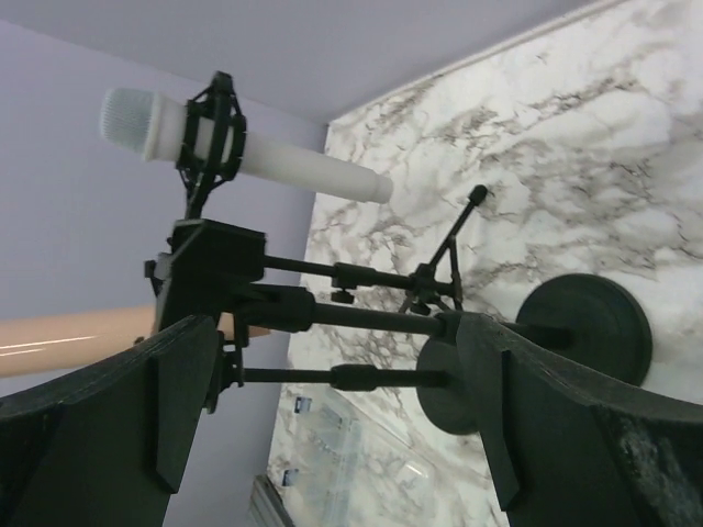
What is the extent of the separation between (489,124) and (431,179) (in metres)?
0.100

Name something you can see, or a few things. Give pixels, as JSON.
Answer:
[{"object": "stands", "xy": [335, 362]}]

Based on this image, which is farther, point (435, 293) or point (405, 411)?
point (405, 411)

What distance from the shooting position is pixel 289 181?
1.165ft

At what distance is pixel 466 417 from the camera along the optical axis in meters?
0.417

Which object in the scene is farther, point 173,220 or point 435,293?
point 173,220

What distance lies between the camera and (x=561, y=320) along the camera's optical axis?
345 mm

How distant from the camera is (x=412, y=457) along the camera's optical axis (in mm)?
495

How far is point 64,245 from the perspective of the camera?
0.696 m

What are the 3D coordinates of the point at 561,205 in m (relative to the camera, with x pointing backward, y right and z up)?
(-0.380, 0.184, 0.053)

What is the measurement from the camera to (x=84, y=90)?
27.25 inches

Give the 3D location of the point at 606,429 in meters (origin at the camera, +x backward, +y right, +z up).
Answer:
(-0.063, 0.037, -0.024)

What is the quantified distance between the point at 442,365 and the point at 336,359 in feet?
0.845

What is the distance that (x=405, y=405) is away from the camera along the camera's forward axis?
51.9cm

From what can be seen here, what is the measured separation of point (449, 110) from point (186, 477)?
795 millimetres

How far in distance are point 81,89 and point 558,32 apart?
70.0cm

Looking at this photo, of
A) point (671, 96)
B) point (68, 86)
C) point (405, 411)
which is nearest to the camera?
point (671, 96)

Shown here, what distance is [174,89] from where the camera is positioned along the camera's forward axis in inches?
29.65
